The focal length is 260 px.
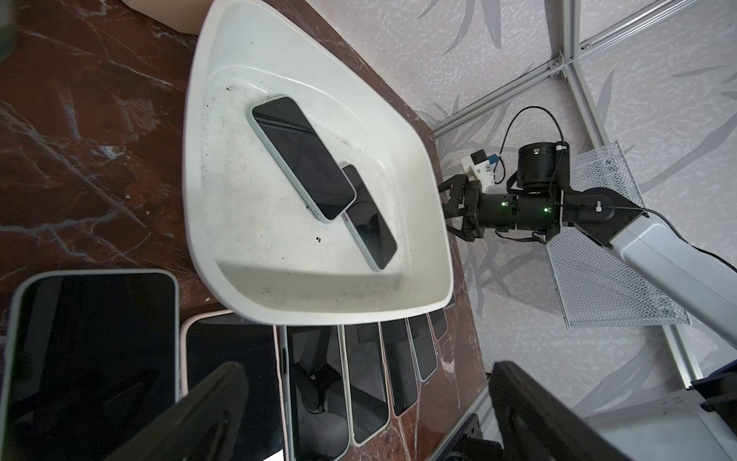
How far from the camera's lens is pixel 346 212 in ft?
1.175

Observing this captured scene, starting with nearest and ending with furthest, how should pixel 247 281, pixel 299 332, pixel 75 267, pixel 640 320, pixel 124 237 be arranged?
pixel 75 267 < pixel 124 237 < pixel 247 281 < pixel 299 332 < pixel 640 320

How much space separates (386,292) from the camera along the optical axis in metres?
0.392

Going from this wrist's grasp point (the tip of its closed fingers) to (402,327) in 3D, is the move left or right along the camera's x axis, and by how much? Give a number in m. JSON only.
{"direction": "right", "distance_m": 0.056}

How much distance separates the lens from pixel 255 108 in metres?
0.281

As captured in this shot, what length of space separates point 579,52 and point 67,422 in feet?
3.319

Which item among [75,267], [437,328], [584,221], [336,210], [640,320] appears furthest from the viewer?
[640,320]

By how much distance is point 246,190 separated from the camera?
0.843ft

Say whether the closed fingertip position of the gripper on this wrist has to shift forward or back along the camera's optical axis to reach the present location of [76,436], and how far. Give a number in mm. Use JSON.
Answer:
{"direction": "forward", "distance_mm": 45}

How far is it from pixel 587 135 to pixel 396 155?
0.542 metres

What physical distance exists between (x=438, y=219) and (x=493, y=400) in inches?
13.95

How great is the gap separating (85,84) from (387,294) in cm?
36.3

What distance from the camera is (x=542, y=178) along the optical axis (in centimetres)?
39.3

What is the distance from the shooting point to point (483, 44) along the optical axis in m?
0.633

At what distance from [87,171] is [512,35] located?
81.0 centimetres

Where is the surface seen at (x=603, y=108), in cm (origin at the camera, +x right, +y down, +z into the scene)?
(59.6, -28.4, 64.9)

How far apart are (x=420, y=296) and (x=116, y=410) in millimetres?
320

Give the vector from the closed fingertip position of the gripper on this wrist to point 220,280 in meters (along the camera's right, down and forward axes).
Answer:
(-0.083, -0.023, 0.050)

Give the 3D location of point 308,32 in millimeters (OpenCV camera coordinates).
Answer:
(-96, -306, 429)

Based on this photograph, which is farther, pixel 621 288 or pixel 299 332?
pixel 621 288

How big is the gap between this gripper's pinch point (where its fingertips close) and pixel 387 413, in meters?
0.290

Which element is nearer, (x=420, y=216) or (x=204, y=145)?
(x=204, y=145)

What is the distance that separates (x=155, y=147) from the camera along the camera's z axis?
211mm

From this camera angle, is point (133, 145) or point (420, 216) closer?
point (133, 145)

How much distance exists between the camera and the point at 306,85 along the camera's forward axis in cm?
33.1

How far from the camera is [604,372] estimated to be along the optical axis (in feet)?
1.933

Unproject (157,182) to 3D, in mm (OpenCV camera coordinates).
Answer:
(-168, -35, 206)
